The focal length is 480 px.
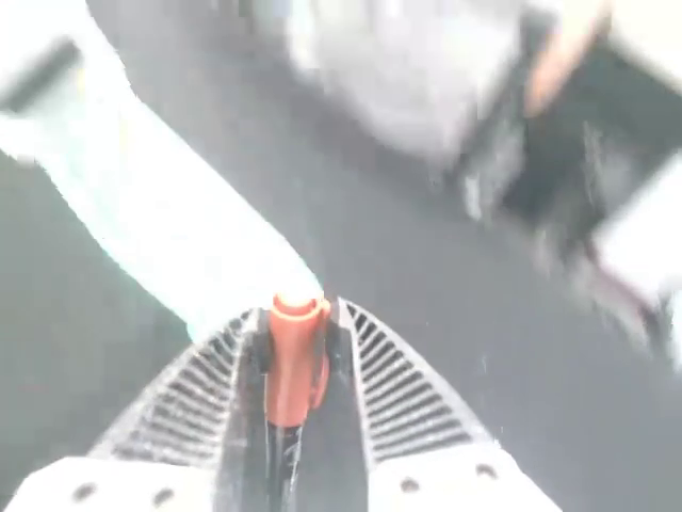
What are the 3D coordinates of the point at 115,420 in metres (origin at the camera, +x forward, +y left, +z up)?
(0.282, 0.127, -0.099)

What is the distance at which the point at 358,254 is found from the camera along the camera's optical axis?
426mm

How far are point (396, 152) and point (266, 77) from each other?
175 millimetres

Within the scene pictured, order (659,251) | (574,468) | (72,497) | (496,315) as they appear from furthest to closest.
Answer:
1. (659,251)
2. (496,315)
3. (574,468)
4. (72,497)

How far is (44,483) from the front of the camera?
0.235 feet

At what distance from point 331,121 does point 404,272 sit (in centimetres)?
21.3

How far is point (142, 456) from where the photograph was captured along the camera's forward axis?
3.16 inches

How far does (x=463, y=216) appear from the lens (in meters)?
0.504

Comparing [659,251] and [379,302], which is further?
[659,251]

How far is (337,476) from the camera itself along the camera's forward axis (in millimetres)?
299

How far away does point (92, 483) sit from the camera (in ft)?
0.238

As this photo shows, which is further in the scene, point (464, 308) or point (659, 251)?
point (659, 251)

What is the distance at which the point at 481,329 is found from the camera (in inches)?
16.22

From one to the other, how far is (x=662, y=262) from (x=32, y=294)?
6.829ft

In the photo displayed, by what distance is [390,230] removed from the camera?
0.457 meters

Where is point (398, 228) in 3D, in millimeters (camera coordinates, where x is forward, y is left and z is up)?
(463, -61, 20)

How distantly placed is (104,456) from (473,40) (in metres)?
0.594

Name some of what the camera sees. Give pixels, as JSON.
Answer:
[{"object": "orange-red pen", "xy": [295, 357]}, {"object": "pouch", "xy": [161, 228]}]
